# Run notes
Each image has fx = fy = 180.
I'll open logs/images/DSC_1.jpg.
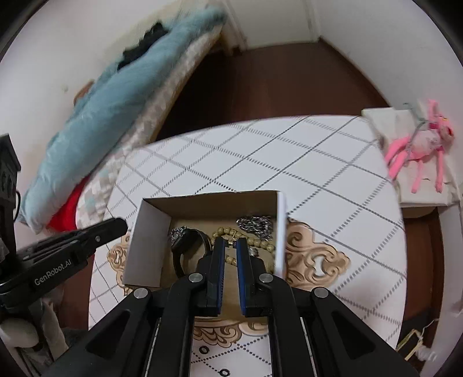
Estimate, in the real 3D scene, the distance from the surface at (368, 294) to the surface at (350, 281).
0.031 meters
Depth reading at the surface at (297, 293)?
0.068 meters
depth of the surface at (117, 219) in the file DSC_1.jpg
0.146 meters
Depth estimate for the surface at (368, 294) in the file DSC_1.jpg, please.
0.137 meters
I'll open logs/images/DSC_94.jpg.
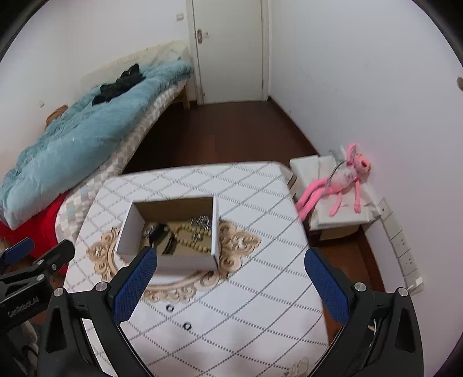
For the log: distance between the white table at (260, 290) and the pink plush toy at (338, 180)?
0.660 meters
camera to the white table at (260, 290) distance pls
0.270 meters
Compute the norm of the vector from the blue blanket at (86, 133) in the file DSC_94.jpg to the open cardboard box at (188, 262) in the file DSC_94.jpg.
0.585 meters
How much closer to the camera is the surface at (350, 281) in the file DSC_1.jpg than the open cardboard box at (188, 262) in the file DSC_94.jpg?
0.115 meters
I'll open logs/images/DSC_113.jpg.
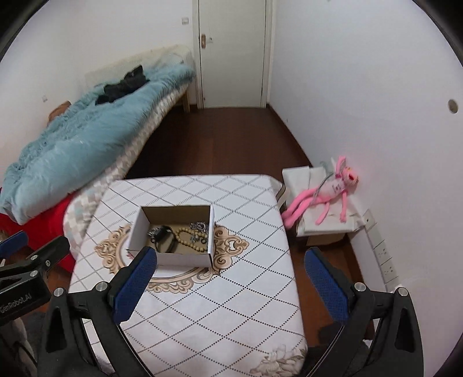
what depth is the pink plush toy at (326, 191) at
0.782 meters
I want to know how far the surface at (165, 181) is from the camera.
0.544 meters
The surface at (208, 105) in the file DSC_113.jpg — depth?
2.157 meters
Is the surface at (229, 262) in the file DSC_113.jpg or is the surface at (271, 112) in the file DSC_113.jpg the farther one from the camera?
the surface at (271, 112) in the file DSC_113.jpg
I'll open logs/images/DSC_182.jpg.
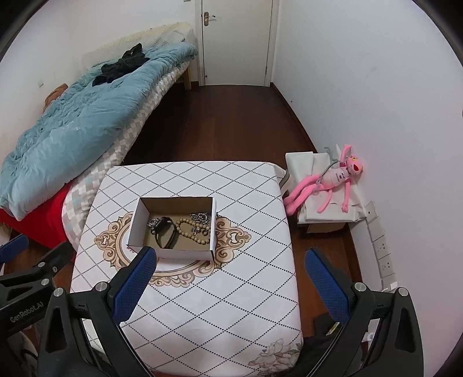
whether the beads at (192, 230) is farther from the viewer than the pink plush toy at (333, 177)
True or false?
false
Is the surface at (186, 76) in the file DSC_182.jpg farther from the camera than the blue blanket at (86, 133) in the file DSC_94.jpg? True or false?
true
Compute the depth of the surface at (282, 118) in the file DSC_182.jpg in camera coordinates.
1.531 meters
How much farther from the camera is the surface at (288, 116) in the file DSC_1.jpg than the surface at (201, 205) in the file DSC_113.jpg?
0.486 meters
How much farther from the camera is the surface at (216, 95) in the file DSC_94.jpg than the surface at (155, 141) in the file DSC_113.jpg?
0.457 meters
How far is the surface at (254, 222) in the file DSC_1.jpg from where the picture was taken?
0.215 meters
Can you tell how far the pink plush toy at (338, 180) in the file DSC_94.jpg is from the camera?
0.702 meters
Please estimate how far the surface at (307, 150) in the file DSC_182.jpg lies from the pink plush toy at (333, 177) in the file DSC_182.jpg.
0.589 meters
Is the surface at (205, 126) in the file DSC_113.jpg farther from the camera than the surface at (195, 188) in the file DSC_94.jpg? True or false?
true
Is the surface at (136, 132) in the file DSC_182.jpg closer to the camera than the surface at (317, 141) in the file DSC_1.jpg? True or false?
false
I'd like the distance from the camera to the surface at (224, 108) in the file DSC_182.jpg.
1.610 meters
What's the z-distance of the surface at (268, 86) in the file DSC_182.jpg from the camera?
2.026 meters
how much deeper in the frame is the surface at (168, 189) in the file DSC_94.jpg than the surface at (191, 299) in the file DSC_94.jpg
0.180 meters
